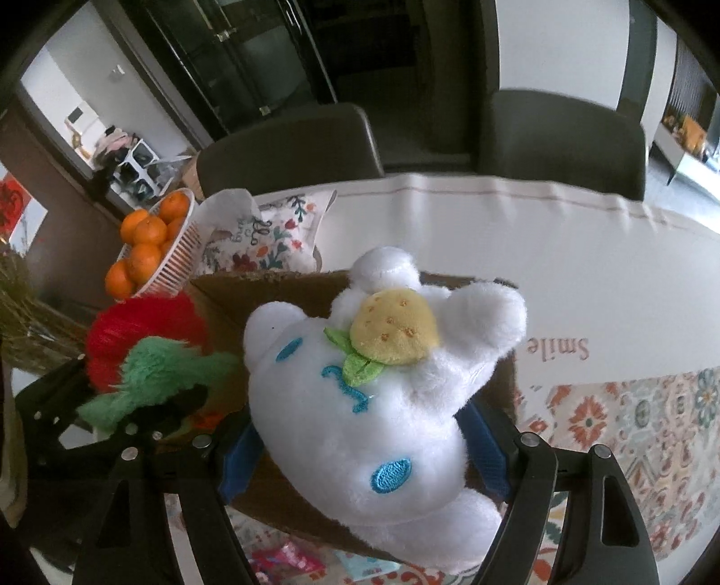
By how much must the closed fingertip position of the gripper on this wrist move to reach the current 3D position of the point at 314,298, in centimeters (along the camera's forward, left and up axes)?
(4.9, 3.3, 4.4)

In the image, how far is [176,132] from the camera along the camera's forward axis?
103.0 cm

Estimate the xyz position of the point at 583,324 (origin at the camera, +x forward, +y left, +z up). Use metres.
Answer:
(0.240, -0.246, -0.016)

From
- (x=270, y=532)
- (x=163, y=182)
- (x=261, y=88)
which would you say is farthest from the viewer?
(x=163, y=182)

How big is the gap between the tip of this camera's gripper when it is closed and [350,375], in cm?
6.3

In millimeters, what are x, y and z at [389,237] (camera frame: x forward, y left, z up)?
(342, -32, 91)

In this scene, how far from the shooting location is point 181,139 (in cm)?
108.2

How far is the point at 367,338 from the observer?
0.250ft

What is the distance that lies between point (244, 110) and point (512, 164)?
137.7 centimetres

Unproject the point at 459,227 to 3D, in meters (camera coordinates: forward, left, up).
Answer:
(0.325, -0.120, 0.103)

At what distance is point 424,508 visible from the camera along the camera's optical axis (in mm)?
65

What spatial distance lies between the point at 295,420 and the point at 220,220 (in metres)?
0.35

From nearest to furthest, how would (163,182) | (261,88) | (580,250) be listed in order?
1. (580,250)
2. (261,88)
3. (163,182)

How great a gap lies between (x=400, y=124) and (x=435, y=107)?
9.52 inches

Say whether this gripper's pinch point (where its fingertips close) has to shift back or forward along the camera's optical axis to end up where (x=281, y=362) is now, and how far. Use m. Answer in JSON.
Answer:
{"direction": "back", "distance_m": 0.046}

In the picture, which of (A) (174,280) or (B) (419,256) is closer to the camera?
(B) (419,256)

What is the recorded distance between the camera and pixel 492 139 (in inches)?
13.11

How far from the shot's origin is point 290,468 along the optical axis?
6.9 centimetres

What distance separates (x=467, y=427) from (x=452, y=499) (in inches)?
1.06

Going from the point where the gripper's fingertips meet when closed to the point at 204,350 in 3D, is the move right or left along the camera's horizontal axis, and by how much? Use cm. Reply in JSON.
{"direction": "left", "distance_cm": 7.8}

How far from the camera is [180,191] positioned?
1.394 ft

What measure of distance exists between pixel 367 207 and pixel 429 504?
36.6cm

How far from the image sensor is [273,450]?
73mm

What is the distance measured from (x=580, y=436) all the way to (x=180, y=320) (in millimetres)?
341

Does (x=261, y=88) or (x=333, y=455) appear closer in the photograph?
(x=333, y=455)

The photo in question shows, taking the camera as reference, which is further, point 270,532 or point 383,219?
point 383,219

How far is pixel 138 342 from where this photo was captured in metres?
0.08
